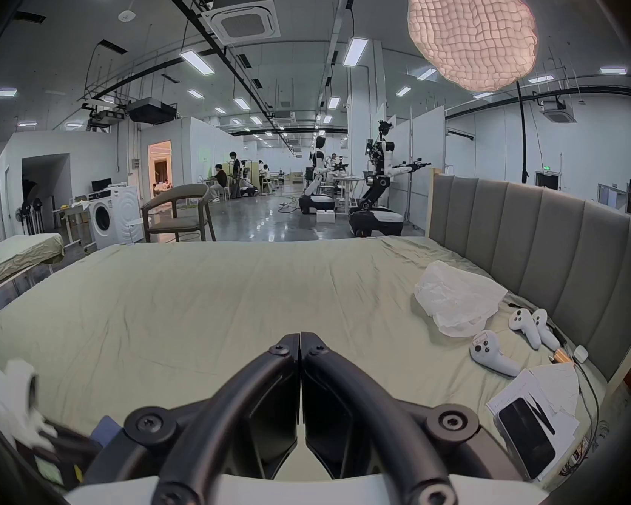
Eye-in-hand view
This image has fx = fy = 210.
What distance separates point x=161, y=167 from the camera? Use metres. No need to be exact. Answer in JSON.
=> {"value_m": 6.00}
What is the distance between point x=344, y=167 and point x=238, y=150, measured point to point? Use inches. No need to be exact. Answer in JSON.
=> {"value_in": 191}
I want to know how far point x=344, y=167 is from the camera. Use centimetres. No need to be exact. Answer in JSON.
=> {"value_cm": 398}
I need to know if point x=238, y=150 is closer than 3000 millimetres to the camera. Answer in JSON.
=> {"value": false}
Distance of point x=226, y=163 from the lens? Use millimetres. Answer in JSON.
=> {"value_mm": 6271}
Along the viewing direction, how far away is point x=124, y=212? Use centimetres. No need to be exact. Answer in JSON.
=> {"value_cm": 210}
